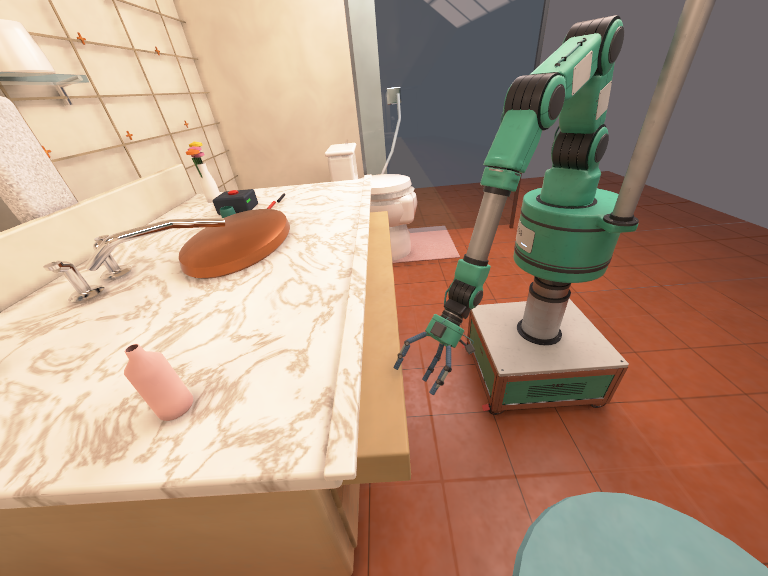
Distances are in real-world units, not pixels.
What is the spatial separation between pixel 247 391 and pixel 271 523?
39.0cm

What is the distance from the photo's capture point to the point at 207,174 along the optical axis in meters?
1.819

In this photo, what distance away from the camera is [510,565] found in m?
1.013

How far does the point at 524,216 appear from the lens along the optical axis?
1140 mm

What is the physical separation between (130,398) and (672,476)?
1.835m

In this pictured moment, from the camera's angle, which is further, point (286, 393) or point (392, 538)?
point (392, 538)

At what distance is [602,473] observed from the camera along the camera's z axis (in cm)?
121.8

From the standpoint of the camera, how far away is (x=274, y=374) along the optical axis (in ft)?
2.209

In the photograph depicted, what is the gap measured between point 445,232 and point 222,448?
2978mm

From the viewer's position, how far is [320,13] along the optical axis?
2441 millimetres

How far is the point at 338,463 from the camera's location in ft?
1.579

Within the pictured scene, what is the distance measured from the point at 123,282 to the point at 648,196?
496.5cm

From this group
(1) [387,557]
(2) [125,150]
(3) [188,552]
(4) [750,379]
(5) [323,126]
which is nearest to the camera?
(3) [188,552]

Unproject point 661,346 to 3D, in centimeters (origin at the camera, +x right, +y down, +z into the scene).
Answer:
(158.7, 33.5, 172.9)

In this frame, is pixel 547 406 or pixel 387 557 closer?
pixel 387 557

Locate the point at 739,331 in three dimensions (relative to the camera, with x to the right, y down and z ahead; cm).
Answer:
(208.4, 25.5, 177.2)

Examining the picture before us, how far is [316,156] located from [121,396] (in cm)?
284.2

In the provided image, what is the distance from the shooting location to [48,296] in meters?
1.058

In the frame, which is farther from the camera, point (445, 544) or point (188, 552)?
point (445, 544)

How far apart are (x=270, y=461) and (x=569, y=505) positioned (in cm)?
59.6

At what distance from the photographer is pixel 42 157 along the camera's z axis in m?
1.181

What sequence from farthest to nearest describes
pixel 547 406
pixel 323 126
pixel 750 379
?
pixel 323 126, pixel 750 379, pixel 547 406

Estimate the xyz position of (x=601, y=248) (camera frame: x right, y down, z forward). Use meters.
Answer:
(0.747, -0.136, 1.038)
